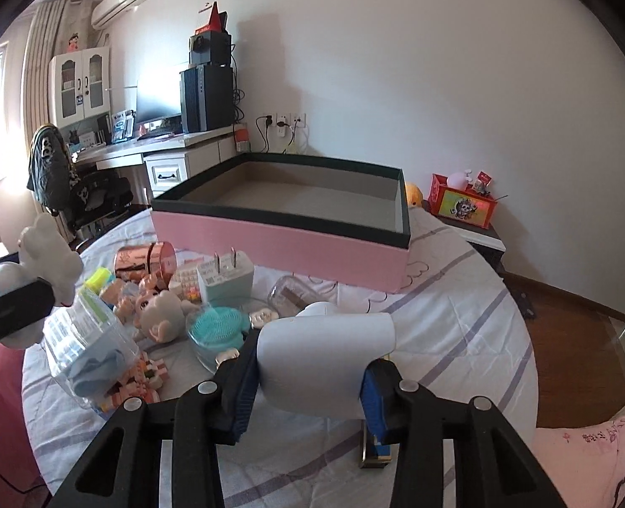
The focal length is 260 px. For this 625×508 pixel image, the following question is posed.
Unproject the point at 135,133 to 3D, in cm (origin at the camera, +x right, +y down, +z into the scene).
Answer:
(-138.9, -100.0, 154.5)

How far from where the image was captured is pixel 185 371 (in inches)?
5.78

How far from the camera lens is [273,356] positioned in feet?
0.300

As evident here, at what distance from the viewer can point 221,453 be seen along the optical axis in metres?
0.104

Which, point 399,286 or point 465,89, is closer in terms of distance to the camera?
point 399,286

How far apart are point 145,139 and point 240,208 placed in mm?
1593

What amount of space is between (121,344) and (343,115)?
1.394 meters

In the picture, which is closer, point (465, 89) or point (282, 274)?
point (282, 274)

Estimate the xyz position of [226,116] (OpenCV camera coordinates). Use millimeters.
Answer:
(-468, -774, 1236)

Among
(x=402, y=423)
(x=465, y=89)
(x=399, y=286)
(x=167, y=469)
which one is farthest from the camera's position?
(x=465, y=89)

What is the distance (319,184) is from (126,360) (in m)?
0.384

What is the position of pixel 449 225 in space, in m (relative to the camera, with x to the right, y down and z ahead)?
(0.636, -0.143, 1.079)

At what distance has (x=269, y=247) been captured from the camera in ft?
0.774

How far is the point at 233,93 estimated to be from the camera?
128.0cm

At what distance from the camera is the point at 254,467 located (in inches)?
3.93

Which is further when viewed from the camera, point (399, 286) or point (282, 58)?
point (282, 58)

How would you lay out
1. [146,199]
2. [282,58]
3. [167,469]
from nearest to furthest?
[167,469], [282,58], [146,199]

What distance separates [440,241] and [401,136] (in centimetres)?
111.8

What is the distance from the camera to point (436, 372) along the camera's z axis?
153 millimetres

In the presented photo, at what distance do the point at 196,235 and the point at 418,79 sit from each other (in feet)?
4.380

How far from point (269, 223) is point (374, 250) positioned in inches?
3.67

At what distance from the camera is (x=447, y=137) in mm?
1125

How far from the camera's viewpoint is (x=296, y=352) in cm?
9.1
